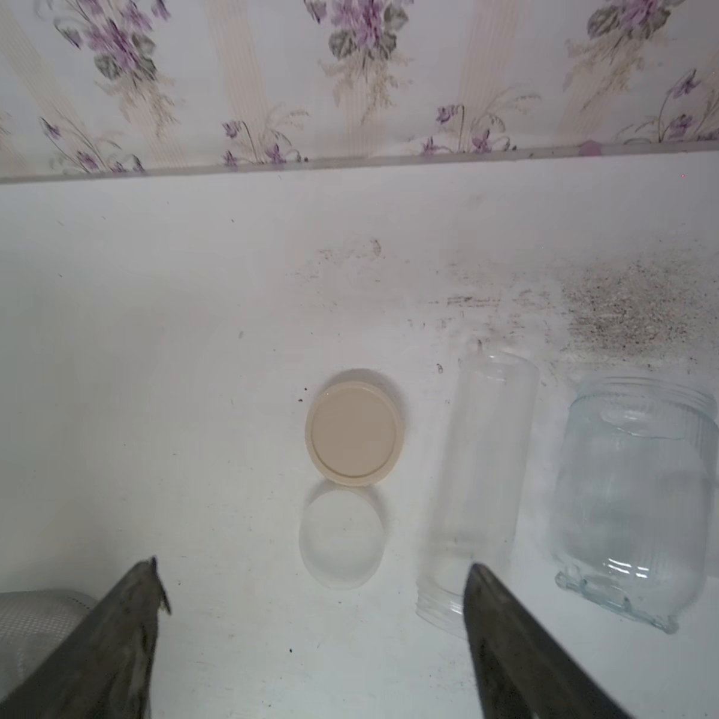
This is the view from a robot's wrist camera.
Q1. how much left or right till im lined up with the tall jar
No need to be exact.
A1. 14 cm to the right

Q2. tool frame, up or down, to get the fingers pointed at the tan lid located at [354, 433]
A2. down

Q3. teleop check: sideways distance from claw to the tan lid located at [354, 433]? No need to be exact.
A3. 4 cm to the right

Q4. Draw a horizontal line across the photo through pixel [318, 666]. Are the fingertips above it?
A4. yes

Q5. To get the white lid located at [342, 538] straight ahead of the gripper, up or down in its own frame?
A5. down

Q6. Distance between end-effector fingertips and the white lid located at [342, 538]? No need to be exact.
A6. 23 cm

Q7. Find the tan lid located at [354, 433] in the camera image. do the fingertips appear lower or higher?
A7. lower

